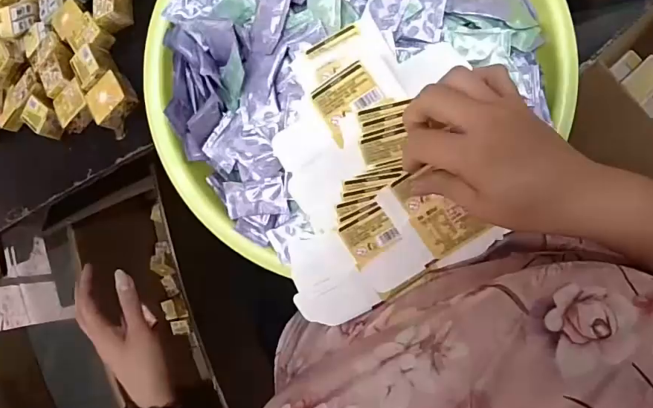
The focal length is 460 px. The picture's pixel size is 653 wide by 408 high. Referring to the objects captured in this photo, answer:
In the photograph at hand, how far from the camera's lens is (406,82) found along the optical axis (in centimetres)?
31.4

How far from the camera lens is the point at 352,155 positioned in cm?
32.9

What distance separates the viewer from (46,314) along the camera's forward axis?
51.11 inches

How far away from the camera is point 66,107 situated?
48.7 cm

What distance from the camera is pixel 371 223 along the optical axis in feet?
1.101

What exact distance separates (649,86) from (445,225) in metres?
0.857

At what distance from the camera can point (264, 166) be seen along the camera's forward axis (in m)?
0.363

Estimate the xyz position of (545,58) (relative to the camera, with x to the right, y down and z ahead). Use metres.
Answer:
(0.175, -0.116, 0.324)

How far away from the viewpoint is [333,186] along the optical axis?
340 mm

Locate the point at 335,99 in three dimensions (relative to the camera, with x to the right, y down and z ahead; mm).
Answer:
(6, -74, 320)

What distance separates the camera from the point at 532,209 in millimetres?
233

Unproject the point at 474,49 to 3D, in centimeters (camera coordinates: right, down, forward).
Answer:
(11.3, -11.9, 32.3)

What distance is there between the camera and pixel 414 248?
0.342m
